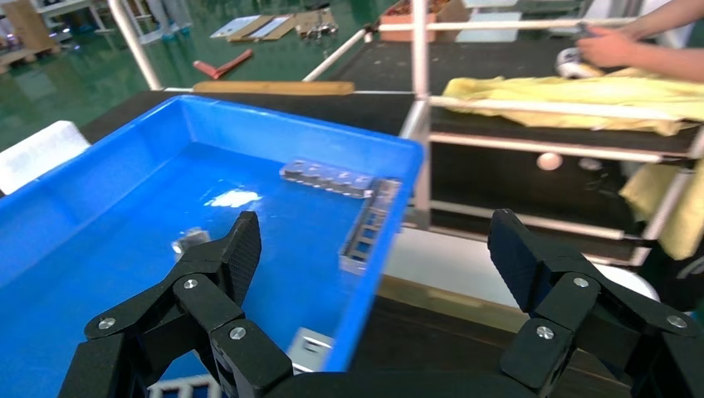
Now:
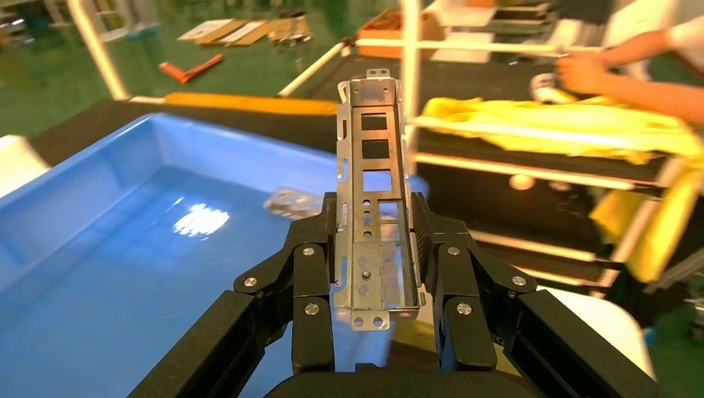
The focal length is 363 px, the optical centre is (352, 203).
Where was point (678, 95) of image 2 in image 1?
out of view
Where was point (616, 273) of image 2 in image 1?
[647, 251]
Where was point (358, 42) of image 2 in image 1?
[380, 28]
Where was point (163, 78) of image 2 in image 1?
[196, 75]
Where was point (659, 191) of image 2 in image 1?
[692, 163]
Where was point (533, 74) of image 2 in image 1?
[559, 50]
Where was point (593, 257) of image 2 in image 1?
[622, 235]
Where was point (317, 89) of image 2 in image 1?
[339, 76]
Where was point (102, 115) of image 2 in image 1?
[140, 104]
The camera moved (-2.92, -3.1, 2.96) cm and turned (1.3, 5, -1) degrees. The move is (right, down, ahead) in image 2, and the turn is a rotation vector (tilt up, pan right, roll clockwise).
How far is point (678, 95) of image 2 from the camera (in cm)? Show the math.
In image 1: out of view, so can't triangulate
Depth ≈ 87.5 cm
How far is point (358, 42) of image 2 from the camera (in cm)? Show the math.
In image 1: (380, 28)
Lens distortion: small
With the camera's turn undone = (380, 28) rotated by (-1.3, -5, 1) degrees = (351, 39)
Shift in x = 351 − 358 = -7 px, too small to triangulate
Depth ≈ 161.9 cm
